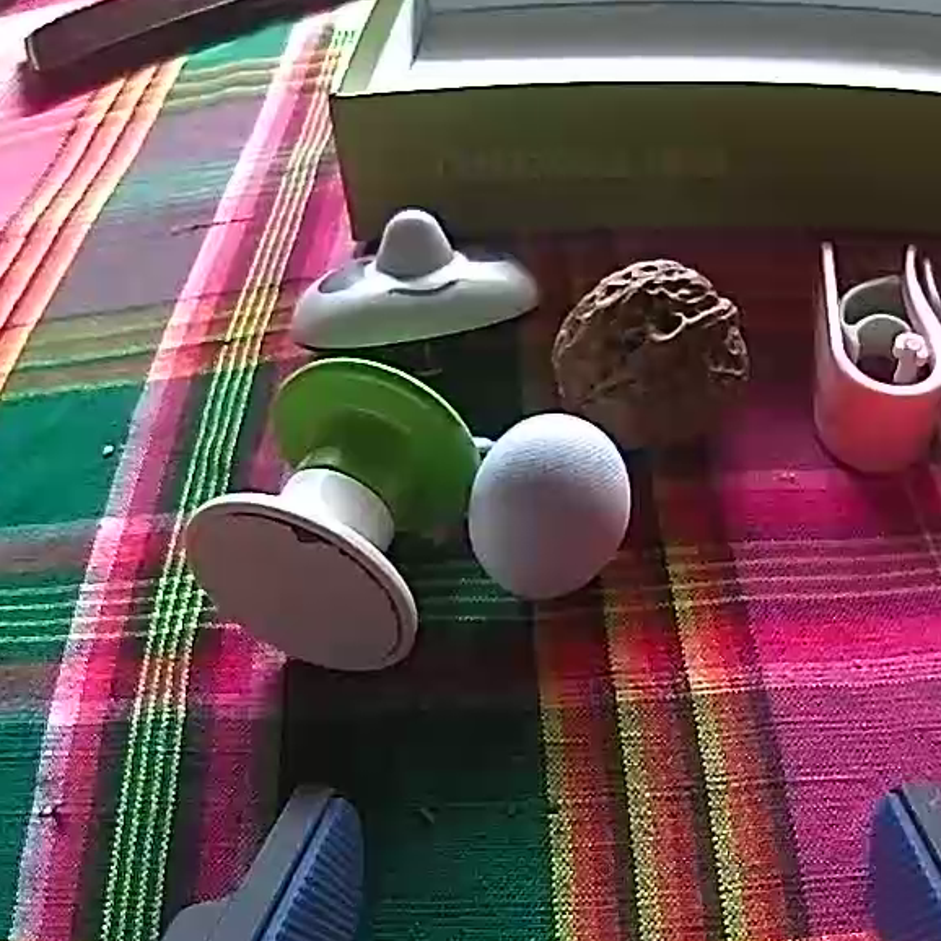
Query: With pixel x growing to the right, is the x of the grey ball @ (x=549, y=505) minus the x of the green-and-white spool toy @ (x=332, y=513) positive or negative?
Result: positive
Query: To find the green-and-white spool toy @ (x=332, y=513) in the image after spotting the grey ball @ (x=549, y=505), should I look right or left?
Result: left
